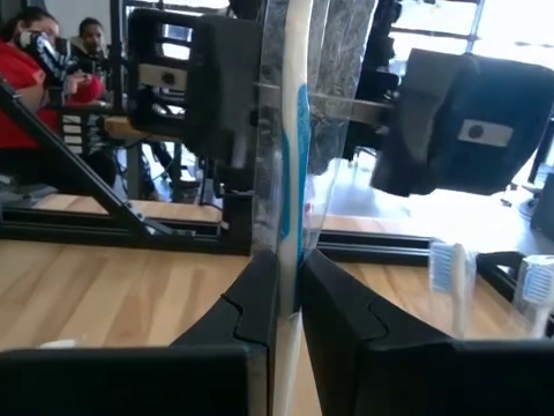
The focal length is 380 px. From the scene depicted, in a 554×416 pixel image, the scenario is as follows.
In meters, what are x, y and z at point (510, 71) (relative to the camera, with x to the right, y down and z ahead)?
(0.088, -0.052, 0.145)

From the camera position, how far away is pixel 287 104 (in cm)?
10.0

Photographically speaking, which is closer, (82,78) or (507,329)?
(507,329)

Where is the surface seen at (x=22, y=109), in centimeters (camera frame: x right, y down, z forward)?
(-32.0, -12.4, 45.1)

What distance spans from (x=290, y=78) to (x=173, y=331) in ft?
1.120

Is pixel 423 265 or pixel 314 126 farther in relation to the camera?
pixel 423 265

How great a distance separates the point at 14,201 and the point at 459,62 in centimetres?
62.6

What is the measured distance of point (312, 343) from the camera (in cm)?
9.0

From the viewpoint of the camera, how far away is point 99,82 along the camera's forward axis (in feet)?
5.356

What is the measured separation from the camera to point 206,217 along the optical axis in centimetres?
61.7

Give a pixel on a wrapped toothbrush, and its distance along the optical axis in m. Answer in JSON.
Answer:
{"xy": [282, 150], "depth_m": 0.102}

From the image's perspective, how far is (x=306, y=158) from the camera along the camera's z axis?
10.4cm

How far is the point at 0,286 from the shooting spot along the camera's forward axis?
409 millimetres

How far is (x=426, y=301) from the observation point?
1.598 ft

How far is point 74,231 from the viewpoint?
0.518 m

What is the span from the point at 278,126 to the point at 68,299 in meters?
0.397

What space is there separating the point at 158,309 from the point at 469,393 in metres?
0.412

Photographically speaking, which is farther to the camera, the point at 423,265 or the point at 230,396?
the point at 423,265
